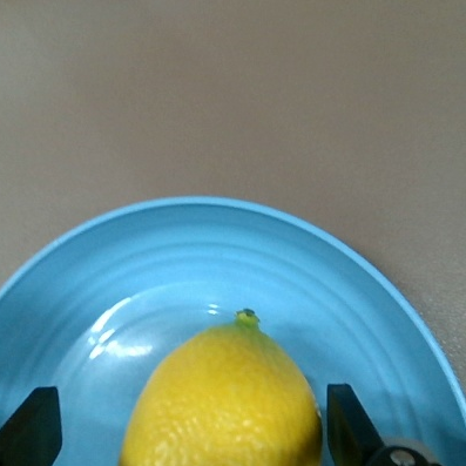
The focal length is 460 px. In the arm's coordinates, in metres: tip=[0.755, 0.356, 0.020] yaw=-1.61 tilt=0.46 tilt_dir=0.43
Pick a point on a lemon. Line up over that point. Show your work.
Lemon: at (223, 433)
Where the gripper would land: (194, 392)
Offset right in the picture ≈ 0.020 m
Offset up in the picture ≈ -0.008 m
Picture right, in the arm's axes = (cos(yaw), sin(yaw)) = (cos(-1.61), sin(-1.61)) = (-0.039, -0.999)
Picture up, in the arm's axes = (-sin(yaw), cos(yaw)) = (0.999, -0.039)
Move = offset right × picture right + offset up × picture up = 0.020 × (-0.039, -0.999) + (-0.008) × (0.999, -0.039) = (-0.009, -0.020) m
New position = tip + move = (0.755, 0.356) + (-0.009, -0.020) = (0.746, 0.336) m
Length of the move = √((-0.009)² + (-0.020)²) = 0.022 m
Lined up already (within 0.02 m)? 0.022 ≥ 0.02, so no
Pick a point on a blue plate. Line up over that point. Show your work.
Blue plate: at (155, 271)
Where the gripper would land: (194, 392)
Offset right in the picture ≈ -0.020 m
Offset up in the picture ≈ 0.047 m
Picture right, in the arm's axes = (cos(yaw), sin(yaw)) = (cos(-1.61), sin(-1.61)) = (-0.039, -0.999)
Picture up, in the arm's axes = (-sin(yaw), cos(yaw)) = (0.999, -0.039)
Move = offset right × picture right + offset up × picture up = -0.020 × (-0.039, -0.999) + 0.047 × (0.999, -0.039) = (0.048, 0.018) m
New position = tip + move = (0.755, 0.356) + (0.048, 0.018) = (0.803, 0.374) m
Length of the move = √(0.048² + 0.018²) = 0.051 m
Lined up already (within 0.02 m)? 0.051 ≥ 0.02, so no
